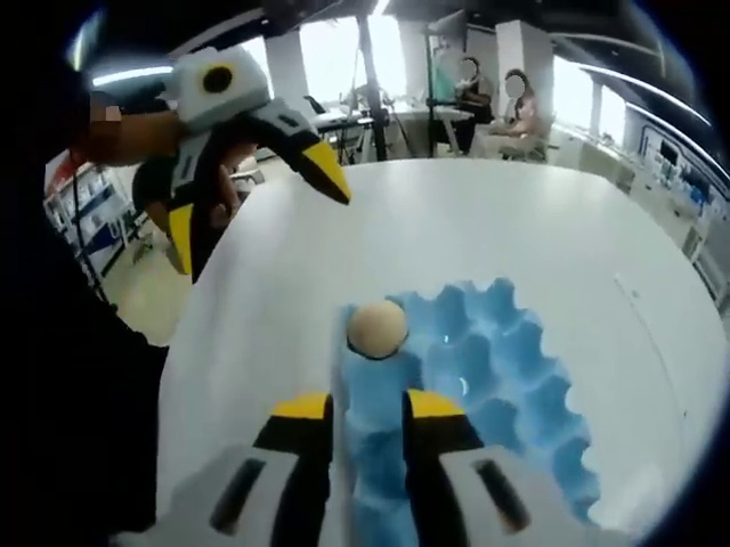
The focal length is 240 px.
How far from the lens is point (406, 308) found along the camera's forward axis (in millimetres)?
172

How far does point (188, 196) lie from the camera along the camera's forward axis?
0.12m

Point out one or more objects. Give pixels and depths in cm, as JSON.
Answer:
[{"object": "smooth white tabletop", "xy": [548, 217], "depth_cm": 30.6}]

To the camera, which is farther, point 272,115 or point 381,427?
point 272,115

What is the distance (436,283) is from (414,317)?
73 mm

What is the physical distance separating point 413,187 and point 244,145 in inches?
11.74

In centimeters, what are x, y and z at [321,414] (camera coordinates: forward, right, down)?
(8.5, -1.9, 5.4)

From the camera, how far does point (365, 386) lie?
138 mm

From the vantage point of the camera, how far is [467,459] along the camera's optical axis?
0.05 meters

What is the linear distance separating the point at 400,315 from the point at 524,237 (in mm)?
239

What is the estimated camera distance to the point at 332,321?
0.21 m

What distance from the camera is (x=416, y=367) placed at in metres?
0.14

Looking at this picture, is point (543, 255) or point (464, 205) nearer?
point (543, 255)

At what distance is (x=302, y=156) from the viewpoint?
0.14 meters

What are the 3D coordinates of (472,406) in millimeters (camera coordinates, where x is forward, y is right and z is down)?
(119, 62, 75)

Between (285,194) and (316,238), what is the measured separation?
0.672ft

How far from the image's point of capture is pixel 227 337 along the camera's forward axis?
206 mm
